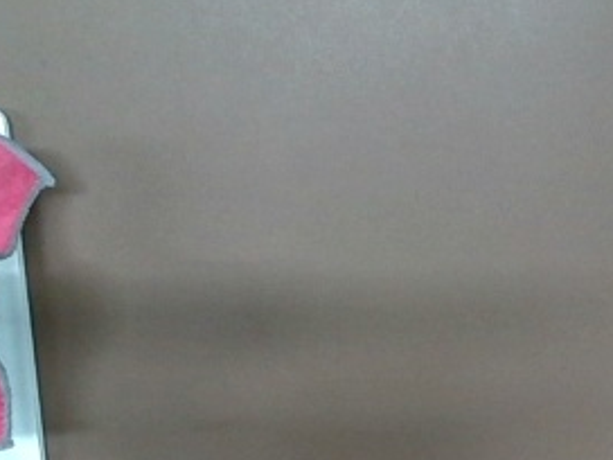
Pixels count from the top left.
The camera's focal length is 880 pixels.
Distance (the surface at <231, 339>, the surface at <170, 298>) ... 4.4 cm
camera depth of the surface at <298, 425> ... 54.5 cm
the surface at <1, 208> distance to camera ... 47.7 cm
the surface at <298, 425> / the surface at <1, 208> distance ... 21.6 cm
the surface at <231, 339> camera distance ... 54.0 cm
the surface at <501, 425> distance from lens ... 53.8 cm
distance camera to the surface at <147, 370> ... 54.5 cm
